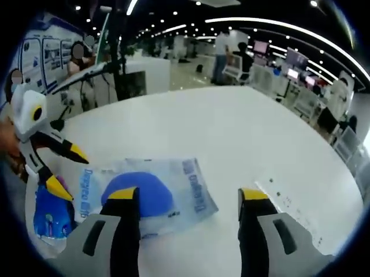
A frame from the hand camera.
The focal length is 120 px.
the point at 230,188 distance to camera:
0.18 metres
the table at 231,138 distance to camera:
0.28 metres
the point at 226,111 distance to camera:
0.39 metres
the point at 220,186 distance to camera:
0.19 metres
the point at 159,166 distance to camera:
0.20 metres
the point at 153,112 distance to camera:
0.35 metres
